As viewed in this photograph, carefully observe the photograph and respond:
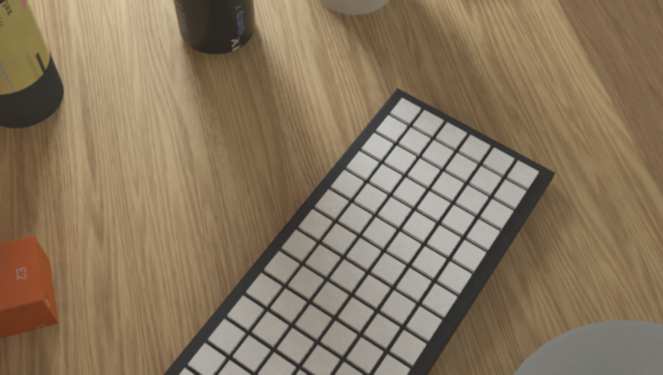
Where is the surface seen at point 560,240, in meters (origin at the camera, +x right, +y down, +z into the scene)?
(0.156, 0.036, 0.558)

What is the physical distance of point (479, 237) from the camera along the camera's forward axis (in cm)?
53.8

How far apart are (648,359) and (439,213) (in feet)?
0.52

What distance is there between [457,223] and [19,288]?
0.28 meters

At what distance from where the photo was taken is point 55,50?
635 mm

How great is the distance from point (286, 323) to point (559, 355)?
0.17 meters

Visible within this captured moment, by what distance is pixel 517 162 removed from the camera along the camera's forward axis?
1.870 feet

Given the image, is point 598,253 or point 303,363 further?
point 598,253

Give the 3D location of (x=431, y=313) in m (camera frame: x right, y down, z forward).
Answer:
(0.062, 0.079, 0.510)

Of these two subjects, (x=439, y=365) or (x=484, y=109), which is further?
(x=484, y=109)

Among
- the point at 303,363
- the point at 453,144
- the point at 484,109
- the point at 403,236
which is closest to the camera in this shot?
the point at 303,363

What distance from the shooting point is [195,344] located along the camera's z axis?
49.9cm

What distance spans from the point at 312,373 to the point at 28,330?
18.1cm

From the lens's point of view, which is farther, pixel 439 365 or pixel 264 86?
pixel 264 86

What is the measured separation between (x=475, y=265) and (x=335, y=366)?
0.11m

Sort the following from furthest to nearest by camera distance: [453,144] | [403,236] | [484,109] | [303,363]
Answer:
[484,109], [453,144], [403,236], [303,363]

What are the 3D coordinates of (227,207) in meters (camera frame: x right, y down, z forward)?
(-0.071, 0.014, 0.566)

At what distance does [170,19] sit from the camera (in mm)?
655

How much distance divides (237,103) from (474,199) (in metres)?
0.19

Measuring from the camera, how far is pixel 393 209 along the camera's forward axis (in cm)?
54.8

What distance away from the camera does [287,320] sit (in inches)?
20.01

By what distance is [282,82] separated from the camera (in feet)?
2.05

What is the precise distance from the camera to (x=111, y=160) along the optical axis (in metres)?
0.58
